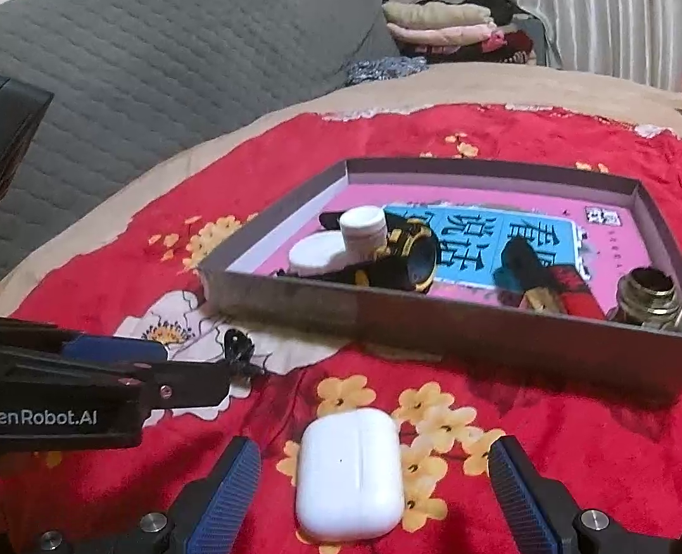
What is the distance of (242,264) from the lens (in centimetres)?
29.4

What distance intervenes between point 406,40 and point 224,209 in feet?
5.647

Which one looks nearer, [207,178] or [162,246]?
[162,246]

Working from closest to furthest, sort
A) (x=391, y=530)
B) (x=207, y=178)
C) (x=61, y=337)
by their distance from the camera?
(x=391, y=530), (x=61, y=337), (x=207, y=178)

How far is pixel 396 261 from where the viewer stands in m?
0.209

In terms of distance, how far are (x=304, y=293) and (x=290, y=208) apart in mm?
153

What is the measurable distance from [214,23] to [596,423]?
3.771ft

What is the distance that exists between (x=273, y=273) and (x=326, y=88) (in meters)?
1.178

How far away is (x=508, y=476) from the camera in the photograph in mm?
86

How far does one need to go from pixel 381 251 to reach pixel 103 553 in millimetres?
185

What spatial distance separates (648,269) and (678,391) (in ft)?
0.213

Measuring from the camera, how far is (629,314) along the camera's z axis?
15.0 centimetres

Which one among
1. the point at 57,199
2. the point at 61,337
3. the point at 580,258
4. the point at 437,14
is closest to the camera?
the point at 61,337

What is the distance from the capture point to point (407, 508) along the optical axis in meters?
0.131

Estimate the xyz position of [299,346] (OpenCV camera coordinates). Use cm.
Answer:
(-2.4, 4.0, 22.1)

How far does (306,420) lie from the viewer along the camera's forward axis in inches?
7.03

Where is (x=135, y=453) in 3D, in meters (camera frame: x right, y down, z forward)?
(-0.114, 0.089, 0.174)

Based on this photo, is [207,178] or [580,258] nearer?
[580,258]

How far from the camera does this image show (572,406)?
5.85 inches

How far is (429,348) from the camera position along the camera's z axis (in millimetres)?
194

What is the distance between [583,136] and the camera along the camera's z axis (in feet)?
1.498

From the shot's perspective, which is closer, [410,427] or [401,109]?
[410,427]

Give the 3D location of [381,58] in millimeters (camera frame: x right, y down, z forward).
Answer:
(156, -997, 1566)
